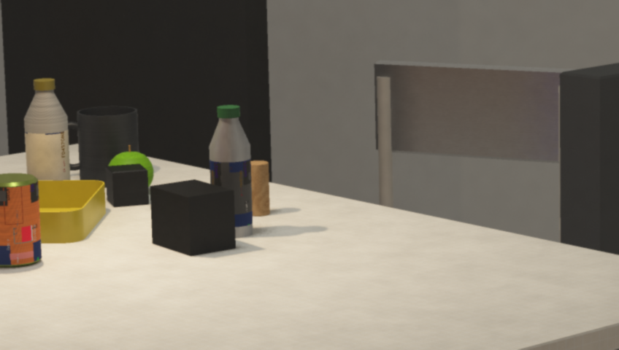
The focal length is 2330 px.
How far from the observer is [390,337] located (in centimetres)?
257.6

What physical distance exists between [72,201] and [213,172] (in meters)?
0.301

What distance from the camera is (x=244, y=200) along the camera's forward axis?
309.0cm

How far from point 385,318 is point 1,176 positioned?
597 millimetres

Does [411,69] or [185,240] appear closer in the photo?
[185,240]

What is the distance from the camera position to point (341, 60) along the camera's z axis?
677.1 centimetres

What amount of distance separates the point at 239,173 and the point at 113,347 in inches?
22.23

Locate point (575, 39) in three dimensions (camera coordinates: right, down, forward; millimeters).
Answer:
(734, -373, 6431)

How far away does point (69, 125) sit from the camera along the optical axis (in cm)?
347.2

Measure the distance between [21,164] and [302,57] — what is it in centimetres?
321.2

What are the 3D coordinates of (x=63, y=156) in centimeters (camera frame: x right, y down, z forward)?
(-35.0, -2.7, 332.3)

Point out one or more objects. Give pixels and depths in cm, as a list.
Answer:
- bottle (47,135): 330.5 cm
- cube (127,185): 331.3 cm

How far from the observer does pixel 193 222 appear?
2989 millimetres

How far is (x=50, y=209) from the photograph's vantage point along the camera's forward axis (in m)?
3.295

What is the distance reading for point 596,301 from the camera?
271.0cm

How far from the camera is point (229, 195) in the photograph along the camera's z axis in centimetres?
301.4

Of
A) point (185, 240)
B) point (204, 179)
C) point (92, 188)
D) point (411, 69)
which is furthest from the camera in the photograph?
point (411, 69)

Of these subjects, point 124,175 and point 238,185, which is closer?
point 238,185
